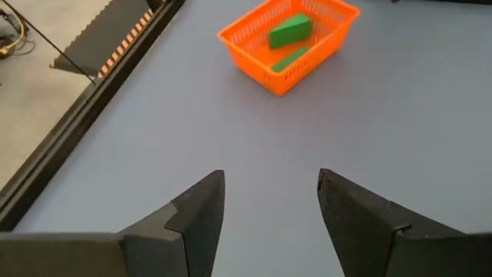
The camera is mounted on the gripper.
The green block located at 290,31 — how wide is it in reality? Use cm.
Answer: Approximately 3.1 cm.
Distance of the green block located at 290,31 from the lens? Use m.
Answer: Close to 0.348 m.
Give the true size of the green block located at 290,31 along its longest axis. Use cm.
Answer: Best guess, 6.3 cm.
